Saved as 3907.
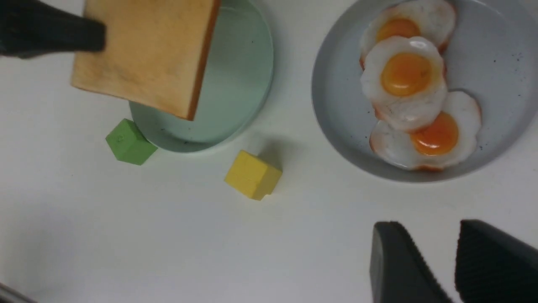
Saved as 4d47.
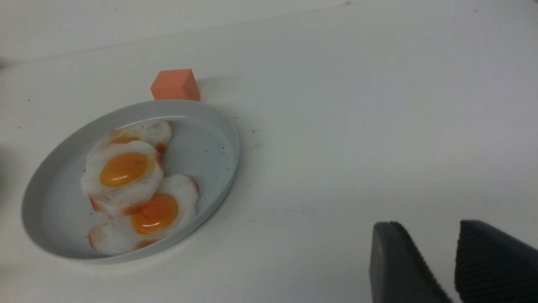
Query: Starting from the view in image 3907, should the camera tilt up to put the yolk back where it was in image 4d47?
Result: Yes.
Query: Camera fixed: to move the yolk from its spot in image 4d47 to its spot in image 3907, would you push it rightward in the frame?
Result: Yes.
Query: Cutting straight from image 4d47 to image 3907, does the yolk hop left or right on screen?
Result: Right.
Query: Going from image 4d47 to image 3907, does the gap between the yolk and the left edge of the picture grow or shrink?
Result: Grow.
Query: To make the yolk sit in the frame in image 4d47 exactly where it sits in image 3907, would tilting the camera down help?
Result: Yes.
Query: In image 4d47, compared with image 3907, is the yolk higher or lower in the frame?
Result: Lower.
